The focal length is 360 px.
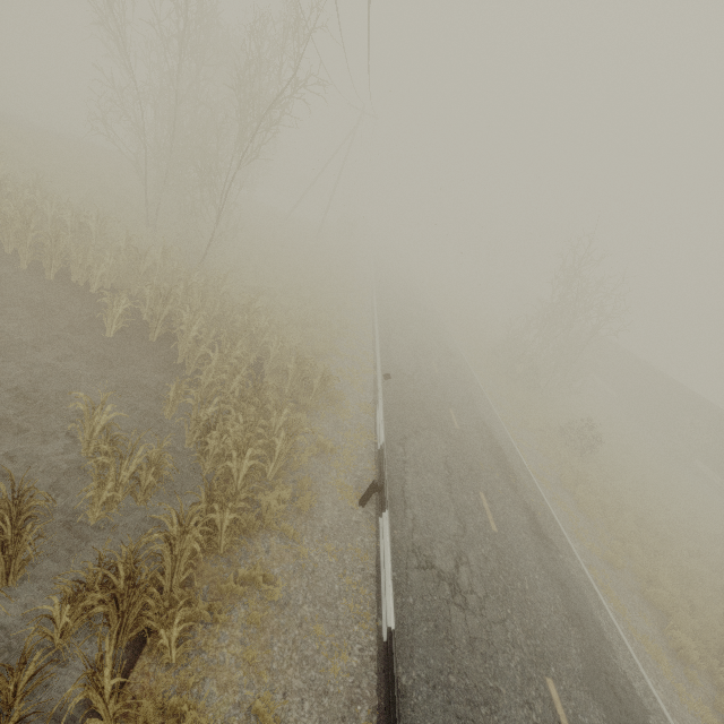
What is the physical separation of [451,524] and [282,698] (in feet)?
19.5

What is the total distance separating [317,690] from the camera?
566cm

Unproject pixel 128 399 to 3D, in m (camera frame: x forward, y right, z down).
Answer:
(8.93, -5.76, 0.93)

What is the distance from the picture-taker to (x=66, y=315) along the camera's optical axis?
10.4 m

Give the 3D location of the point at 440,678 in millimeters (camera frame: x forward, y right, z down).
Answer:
(6492, 1410, 5671)

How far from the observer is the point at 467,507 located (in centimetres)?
1101

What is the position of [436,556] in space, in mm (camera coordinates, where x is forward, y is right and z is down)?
(8828, 1807, 4731)

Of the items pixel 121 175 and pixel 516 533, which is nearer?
pixel 516 533

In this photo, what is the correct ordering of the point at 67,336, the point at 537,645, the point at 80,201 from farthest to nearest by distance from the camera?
the point at 80,201
the point at 67,336
the point at 537,645

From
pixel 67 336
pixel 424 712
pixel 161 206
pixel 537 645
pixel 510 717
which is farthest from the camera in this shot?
pixel 161 206

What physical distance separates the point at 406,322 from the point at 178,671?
22454mm

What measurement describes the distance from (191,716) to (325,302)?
18379mm

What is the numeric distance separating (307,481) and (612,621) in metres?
9.39

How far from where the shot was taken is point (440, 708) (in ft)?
20.0

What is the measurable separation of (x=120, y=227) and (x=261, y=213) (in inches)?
802

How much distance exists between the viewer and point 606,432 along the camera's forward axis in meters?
27.1

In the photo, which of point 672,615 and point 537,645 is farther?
point 672,615

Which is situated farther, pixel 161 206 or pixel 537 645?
pixel 161 206

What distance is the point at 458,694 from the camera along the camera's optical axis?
21.0 ft

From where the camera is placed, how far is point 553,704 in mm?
7031

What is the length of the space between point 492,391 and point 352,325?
9.93 metres
